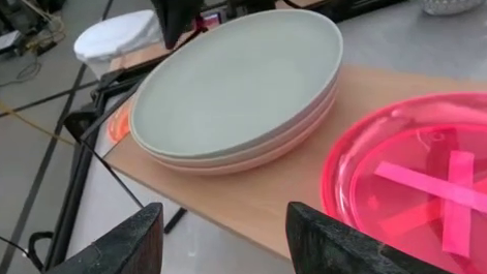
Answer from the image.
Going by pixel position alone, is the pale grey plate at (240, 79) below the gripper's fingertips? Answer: No.
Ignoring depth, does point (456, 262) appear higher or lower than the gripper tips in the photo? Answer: Lower.
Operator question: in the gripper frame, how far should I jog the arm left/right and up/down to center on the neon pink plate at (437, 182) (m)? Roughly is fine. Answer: Right by 0.14 meters; down by 0.03 meters.
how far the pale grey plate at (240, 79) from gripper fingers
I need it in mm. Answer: Approx. 254 millimeters.
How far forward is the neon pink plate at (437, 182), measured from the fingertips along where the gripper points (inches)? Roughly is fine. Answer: Approx. 4 inches.
